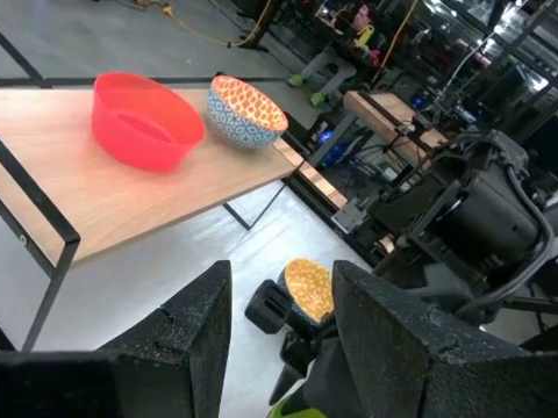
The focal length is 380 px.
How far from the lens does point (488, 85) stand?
360.3cm

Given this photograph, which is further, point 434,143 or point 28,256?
point 434,143

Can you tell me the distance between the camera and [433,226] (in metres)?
0.290

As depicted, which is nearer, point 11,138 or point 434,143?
point 11,138

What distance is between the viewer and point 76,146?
330 millimetres

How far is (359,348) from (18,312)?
380mm

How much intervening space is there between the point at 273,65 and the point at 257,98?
4.464m

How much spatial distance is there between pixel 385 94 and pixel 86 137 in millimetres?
2449

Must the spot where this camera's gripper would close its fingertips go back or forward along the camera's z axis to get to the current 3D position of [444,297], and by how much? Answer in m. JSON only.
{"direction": "forward", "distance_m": 0.133}

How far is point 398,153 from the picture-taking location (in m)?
2.047

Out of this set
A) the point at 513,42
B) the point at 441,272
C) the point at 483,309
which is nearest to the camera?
the point at 483,309

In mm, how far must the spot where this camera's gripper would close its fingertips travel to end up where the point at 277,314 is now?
225

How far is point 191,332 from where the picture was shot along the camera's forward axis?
0.063 metres

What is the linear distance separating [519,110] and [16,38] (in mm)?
3981

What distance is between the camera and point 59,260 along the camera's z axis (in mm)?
238

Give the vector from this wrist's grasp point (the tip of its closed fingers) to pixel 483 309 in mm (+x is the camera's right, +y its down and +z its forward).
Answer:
(122, 41, 128)

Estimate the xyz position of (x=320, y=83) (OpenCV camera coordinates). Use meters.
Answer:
(0.462, -1.454, 4.399)

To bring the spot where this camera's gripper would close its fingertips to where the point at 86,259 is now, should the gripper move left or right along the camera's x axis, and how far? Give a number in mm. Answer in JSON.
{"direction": "left", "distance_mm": 142}

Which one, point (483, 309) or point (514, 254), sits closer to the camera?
point (483, 309)

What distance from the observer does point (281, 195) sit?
82.2 cm

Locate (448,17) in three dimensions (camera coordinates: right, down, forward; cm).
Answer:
(163.8, -186.7, 380.3)

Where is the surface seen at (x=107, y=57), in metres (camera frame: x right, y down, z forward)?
(-1.188, -1.049, 2.508)

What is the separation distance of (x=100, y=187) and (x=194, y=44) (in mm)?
3781

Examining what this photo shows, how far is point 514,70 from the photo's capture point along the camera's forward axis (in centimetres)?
350.6

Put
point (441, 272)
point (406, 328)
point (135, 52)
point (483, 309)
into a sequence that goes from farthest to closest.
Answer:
point (135, 52) → point (441, 272) → point (483, 309) → point (406, 328)

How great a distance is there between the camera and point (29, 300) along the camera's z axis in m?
0.358

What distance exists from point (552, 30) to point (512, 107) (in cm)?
74.8
